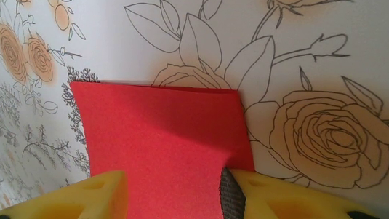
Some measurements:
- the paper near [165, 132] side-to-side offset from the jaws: left 4 mm
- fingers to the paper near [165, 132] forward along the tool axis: 17 mm
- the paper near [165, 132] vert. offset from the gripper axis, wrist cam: up 8 mm
